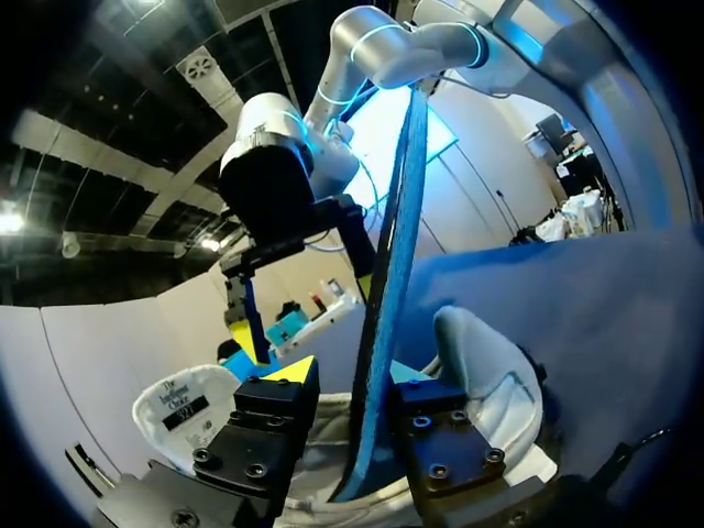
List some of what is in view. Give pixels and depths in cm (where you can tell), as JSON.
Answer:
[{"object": "white shoe", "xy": [484, 380], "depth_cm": 7.4}, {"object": "dark table", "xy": [600, 309]}, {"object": "blue-edged insole", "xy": [387, 309], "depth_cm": 7.7}]

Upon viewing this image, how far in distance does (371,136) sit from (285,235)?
160.9 centimetres

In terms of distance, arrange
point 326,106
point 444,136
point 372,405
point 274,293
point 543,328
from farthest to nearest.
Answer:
1. point 274,293
2. point 444,136
3. point 326,106
4. point 543,328
5. point 372,405

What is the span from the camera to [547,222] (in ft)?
5.10

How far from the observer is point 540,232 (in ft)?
5.22

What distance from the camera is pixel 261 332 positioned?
0.17 metres

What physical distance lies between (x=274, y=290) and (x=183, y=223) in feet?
14.71

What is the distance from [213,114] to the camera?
121.19 inches

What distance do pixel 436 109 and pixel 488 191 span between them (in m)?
1.06

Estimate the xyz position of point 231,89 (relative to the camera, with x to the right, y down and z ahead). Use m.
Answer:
(-2.133, -3.241, 2.835)

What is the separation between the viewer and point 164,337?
1719mm

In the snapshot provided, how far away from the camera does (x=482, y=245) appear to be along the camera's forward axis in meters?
2.05

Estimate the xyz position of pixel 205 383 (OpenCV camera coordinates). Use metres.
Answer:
(-0.095, 0.075, 0.118)

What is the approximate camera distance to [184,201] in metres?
4.30

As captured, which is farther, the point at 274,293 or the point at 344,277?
the point at 274,293

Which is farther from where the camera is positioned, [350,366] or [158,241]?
[158,241]

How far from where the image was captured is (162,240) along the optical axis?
15.255 feet

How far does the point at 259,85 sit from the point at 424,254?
4235mm
